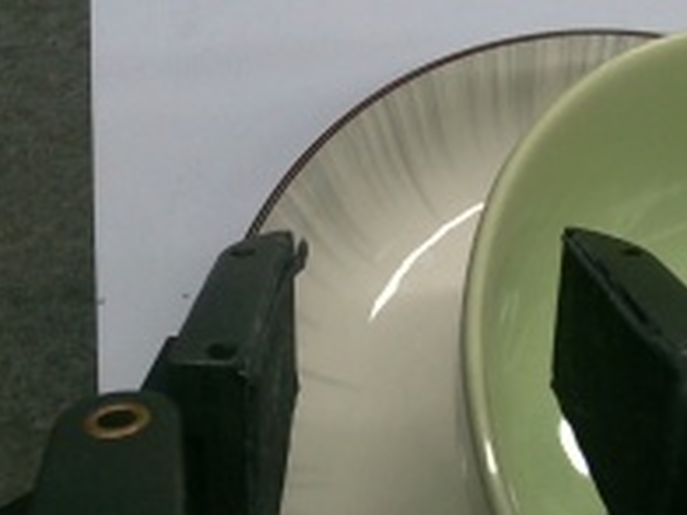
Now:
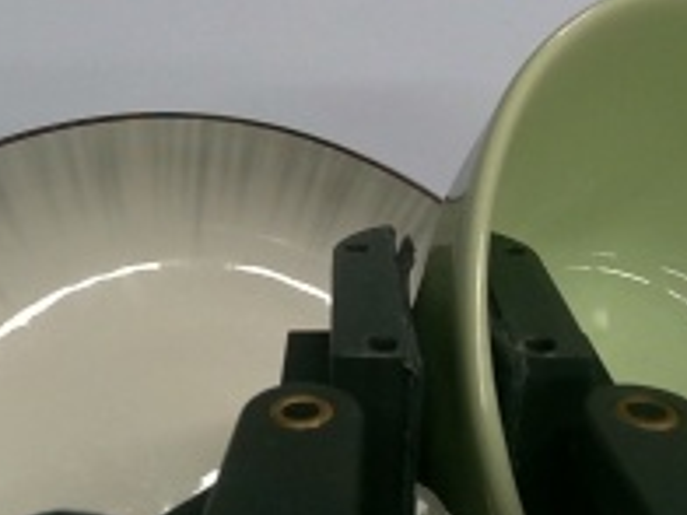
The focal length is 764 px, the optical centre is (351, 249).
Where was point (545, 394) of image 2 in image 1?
on the gripper
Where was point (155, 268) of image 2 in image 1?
hidden
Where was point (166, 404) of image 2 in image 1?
hidden
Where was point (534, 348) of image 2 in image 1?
on the gripper
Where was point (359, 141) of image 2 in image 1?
out of view
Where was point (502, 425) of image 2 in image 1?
on the gripper
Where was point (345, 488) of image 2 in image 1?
on the gripper
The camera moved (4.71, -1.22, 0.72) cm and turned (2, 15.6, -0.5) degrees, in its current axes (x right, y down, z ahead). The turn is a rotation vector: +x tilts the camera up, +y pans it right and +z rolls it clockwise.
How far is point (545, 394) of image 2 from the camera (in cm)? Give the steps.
Match in image 1: it moves with the camera, so can't triangulate
Estimated depth ≈ 7.3 cm
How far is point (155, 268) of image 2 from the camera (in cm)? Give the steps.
Match in image 1: hidden, so can't triangulate
Estimated depth ≈ 18.1 cm
